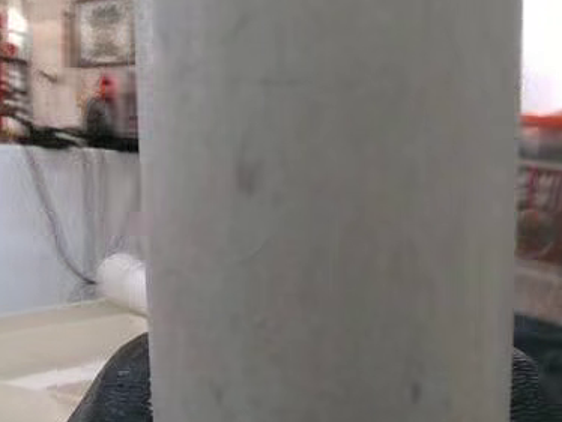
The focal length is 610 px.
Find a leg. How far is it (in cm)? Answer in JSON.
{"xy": [325, 286], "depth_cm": 5.3}
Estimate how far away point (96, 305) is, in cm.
54.3
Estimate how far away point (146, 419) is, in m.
0.064
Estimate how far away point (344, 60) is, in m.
0.052
